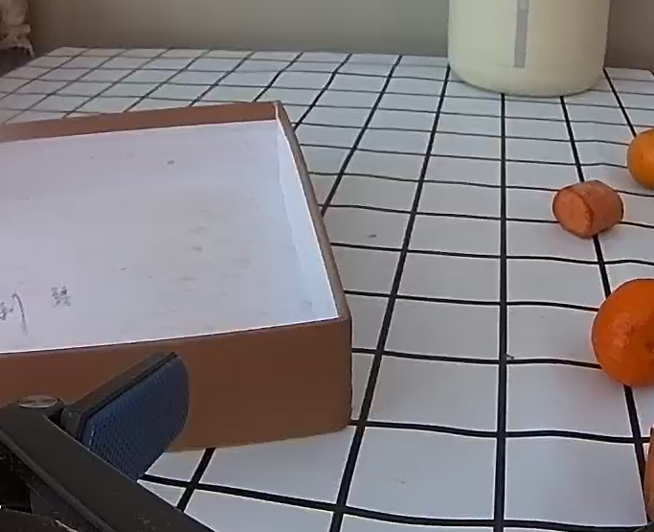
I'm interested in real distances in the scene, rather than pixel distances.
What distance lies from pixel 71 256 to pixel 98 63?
0.381m

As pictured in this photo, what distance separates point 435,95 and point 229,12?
268 millimetres

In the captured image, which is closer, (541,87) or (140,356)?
(140,356)

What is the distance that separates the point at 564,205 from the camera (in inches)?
13.31

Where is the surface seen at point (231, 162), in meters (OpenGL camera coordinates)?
(-0.053, 0.056, -0.390)

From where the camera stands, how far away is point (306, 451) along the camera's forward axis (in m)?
0.228

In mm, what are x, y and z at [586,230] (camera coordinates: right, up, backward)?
(125, 16, -331)

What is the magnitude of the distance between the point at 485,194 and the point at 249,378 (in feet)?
0.707

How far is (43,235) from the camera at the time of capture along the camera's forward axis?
0.350 meters

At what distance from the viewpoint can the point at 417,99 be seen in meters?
0.524

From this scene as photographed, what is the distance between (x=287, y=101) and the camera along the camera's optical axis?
52.9 centimetres

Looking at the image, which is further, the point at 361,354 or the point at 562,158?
the point at 562,158

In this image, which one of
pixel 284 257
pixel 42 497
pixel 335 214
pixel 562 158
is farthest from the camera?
pixel 562 158

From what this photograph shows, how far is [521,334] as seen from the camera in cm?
27.7

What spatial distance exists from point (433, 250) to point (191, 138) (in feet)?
0.482

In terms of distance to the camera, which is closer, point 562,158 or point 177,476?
point 177,476

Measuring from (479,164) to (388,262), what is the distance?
12.6 cm

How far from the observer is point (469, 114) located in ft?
1.621

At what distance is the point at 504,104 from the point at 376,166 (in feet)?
0.500

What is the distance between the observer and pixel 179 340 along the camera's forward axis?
20.4cm

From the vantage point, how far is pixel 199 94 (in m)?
0.551

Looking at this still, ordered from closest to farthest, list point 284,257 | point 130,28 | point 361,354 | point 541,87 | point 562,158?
point 361,354 → point 284,257 → point 562,158 → point 541,87 → point 130,28

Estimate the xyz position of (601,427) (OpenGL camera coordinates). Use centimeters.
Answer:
(9.1, -5.7, -22.6)
